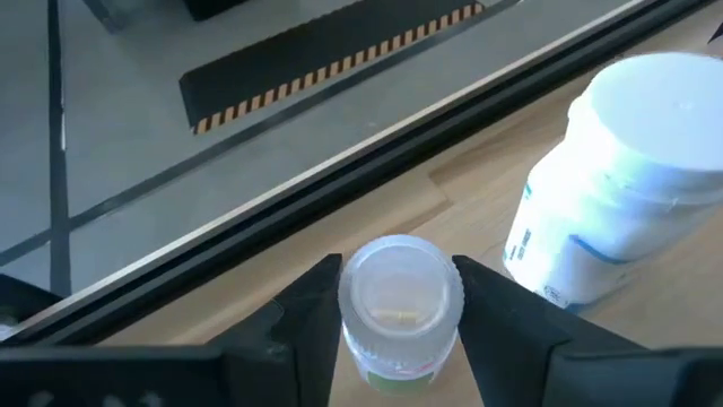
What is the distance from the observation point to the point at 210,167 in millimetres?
1510

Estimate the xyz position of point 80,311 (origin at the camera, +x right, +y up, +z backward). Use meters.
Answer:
(-0.164, -0.060, -0.208)

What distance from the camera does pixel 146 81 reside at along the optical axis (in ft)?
6.442

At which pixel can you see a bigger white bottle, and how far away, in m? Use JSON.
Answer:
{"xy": [616, 180], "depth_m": 0.081}

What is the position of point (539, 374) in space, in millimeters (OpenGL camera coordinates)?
(29, -28, -61)

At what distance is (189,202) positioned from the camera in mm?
1434

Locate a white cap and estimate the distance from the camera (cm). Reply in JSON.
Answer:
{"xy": [398, 300], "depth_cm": 8.9}

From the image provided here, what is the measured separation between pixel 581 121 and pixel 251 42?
7.189 feet

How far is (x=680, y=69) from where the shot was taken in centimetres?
8.6

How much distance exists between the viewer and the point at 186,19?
2250 millimetres

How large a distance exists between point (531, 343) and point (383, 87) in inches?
63.72

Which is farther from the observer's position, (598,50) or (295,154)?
(295,154)

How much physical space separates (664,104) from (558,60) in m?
0.201

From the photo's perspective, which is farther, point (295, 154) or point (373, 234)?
point (295, 154)

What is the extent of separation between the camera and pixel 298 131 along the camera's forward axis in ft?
5.023

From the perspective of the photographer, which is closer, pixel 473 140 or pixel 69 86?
pixel 473 140

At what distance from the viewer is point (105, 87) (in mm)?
2006

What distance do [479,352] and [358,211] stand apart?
14.9cm

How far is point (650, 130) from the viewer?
0.254 ft
